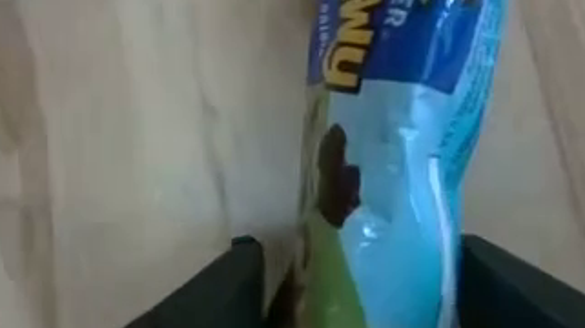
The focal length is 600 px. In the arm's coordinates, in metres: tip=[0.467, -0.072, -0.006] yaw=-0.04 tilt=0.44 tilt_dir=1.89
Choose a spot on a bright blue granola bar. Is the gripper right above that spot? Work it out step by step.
Bright blue granola bar: pixel (401, 155)
Spot straight below the gripper: (373, 266)
Offset right in the image: about 0.006 m
Offset up in the image: about 0.018 m
Image right, in the arm's axes = (cos(yaw), sin(yaw)) = (cos(-0.04), sin(-0.04)) = (0.999, -0.040)
Image up, in the arm's axes = (-sin(yaw), cos(yaw)) = (0.040, 0.999)
Move = offset right * image right + offset up * image up = 0.006 * (0.999, -0.040) + 0.018 * (0.040, 0.999) = (0.007, 0.018) m
Goal = tip + move = (0.467, -0.072) + (0.007, 0.018) = (0.474, -0.054) m
Length of the move = sqrt(0.007^2 + 0.018^2) = 0.019 m
Lined up (within 0.02 m)? 0.019 < 0.02, so yes
